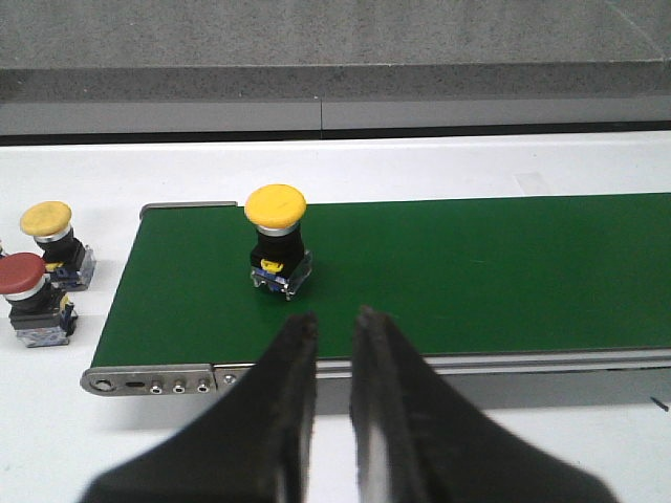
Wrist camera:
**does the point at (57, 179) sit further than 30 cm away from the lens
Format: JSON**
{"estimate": true}

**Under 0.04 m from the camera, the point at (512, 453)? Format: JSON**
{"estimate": false}

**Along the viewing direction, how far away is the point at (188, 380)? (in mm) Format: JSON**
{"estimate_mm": 321}

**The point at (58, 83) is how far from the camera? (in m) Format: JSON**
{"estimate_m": 0.558}

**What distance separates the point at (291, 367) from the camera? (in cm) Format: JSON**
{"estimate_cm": 8.7}

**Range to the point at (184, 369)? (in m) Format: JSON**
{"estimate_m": 0.318}

